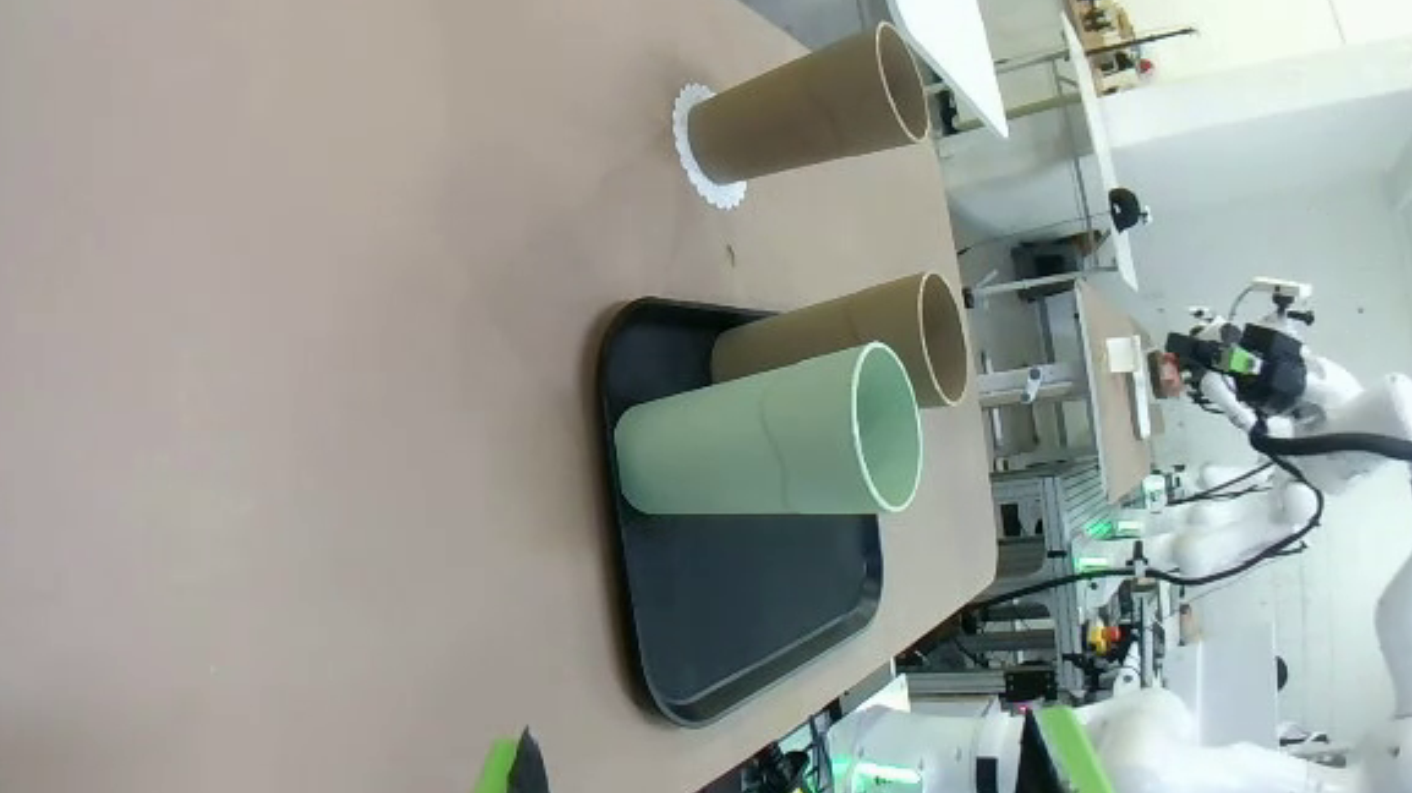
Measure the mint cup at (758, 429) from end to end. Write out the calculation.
Physical size: about 17.2 cm
Endpoints: (615, 429), (921, 429)
Apparent size = 921 - 615 = 306 px
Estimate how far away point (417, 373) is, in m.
0.39
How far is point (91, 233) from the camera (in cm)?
25.8
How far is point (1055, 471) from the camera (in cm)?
260.1
